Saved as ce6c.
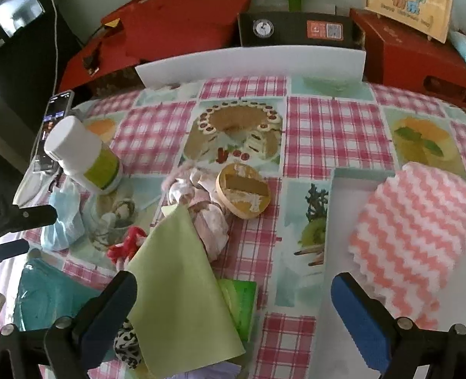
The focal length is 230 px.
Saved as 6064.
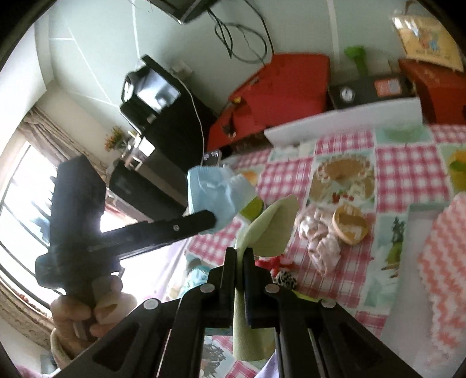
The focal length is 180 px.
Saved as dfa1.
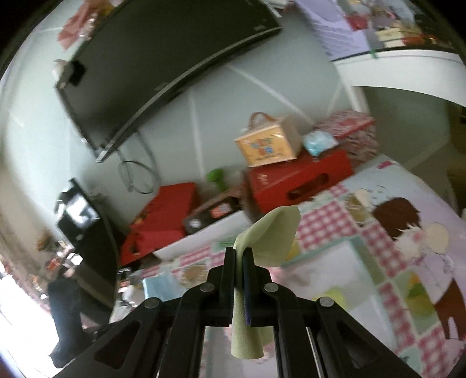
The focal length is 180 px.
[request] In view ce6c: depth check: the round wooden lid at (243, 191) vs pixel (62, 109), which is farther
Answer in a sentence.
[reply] Between the round wooden lid at (243, 191) and pixel (62, 109), the greater distance from the camera belongs to pixel (62, 109).
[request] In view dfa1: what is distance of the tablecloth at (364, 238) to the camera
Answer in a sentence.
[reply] Seen from the camera, the tablecloth at (364, 238) lies at a depth of 27.6 cm.
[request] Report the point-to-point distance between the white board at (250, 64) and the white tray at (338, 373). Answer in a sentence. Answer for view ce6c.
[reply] The straight-line distance between the white board at (250, 64) and the white tray at (338, 373) is 40.4 cm.
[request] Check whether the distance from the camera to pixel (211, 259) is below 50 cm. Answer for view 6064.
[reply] Yes.
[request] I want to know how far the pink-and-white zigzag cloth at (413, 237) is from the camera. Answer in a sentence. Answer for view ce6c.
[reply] By my estimate, the pink-and-white zigzag cloth at (413, 237) is 14.1 cm from the camera.
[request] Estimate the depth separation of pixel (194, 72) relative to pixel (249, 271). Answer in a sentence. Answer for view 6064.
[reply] Pixel (194, 72) is farther from the camera than pixel (249, 271) by 62.9 cm.
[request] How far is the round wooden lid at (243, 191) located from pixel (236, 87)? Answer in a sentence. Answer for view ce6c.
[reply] Between the round wooden lid at (243, 191) and pixel (236, 87), the distance is 18.5 cm.
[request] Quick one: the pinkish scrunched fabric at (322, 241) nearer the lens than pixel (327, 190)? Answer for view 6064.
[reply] Yes.
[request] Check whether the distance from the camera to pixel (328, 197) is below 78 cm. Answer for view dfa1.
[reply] Yes.
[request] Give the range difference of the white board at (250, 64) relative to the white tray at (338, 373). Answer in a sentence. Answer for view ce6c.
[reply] Relative to the white tray at (338, 373), the white board at (250, 64) is further back by 21.5 cm.
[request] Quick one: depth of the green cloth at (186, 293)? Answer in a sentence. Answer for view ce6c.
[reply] The distance from the camera to the green cloth at (186, 293) is 15.3 cm.
